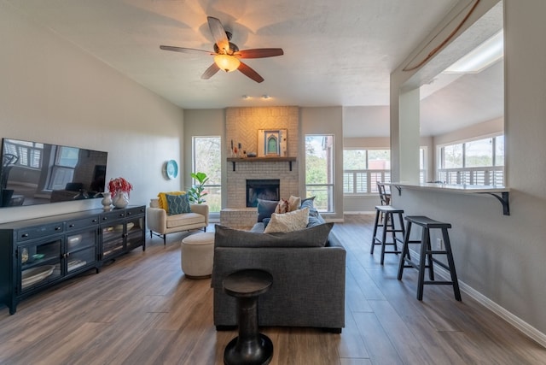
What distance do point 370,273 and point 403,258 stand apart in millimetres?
436

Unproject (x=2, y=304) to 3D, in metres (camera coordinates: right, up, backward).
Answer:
(-2.49, -1.12, -2.10)

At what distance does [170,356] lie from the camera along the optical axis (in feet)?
5.13

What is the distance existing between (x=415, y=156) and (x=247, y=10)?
9.92 ft

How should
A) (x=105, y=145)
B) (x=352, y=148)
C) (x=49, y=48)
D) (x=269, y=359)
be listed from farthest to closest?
1. (x=352, y=148)
2. (x=105, y=145)
3. (x=49, y=48)
4. (x=269, y=359)

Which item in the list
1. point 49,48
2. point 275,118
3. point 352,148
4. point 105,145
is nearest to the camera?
point 49,48

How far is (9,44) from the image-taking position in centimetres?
230

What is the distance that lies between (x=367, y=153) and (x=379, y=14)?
4.85 m

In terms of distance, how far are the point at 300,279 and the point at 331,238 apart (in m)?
0.50

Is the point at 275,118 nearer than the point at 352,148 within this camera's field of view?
Yes

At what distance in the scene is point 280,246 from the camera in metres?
1.82

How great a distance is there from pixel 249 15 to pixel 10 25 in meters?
2.41

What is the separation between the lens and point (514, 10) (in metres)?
1.81

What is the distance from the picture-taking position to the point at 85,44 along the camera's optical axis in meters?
2.94

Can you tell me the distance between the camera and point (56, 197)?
268cm

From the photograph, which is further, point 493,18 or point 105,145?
point 105,145

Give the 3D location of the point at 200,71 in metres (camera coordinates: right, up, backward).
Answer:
(-1.19, 1.81, -3.71)

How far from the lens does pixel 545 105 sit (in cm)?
160

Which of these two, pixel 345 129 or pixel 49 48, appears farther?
pixel 345 129

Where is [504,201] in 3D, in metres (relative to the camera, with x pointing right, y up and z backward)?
(1.90, -0.15, -1.87)

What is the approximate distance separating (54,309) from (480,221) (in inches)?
161

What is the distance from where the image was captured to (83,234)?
272 cm

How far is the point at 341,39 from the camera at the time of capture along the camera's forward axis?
9.42 ft
